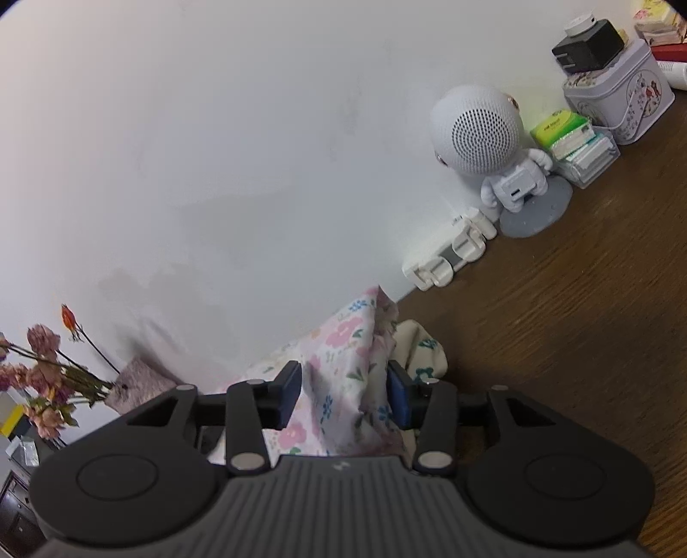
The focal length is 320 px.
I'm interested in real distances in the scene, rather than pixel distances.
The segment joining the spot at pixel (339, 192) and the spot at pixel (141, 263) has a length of 33.0 centimeters.
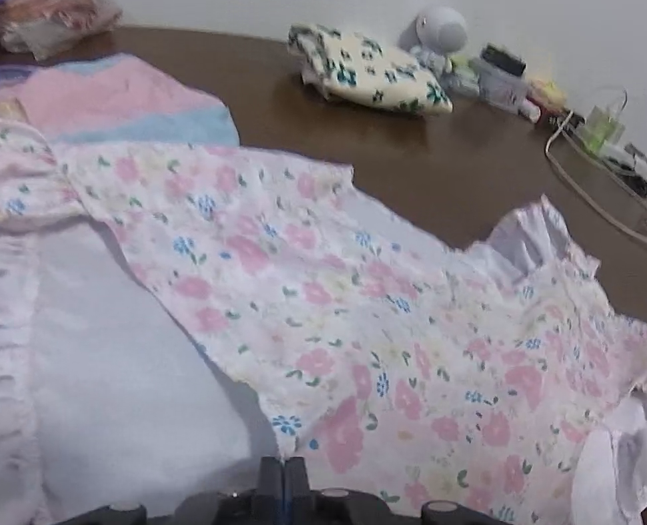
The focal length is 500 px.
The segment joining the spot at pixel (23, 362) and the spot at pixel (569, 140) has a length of 94.8 centimeters.
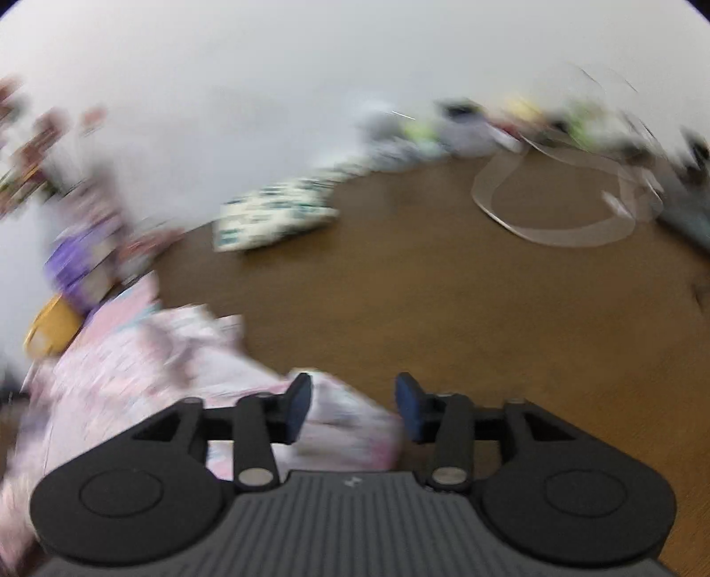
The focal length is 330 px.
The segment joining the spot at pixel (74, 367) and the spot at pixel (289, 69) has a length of 62.4 centimeters.
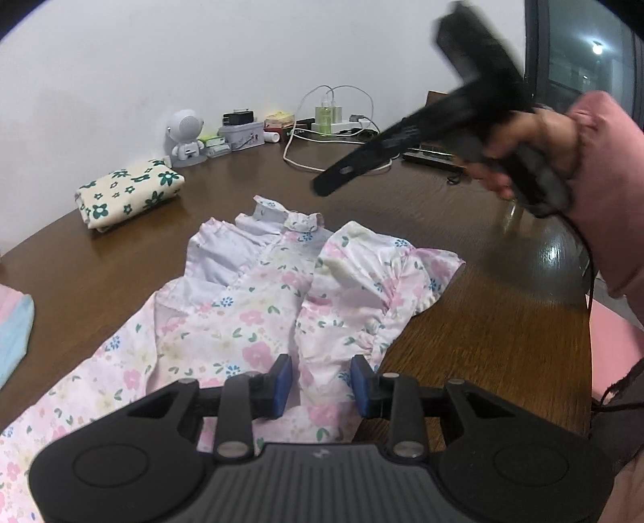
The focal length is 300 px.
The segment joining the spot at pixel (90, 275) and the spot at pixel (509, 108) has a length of 41.4 centimeters.
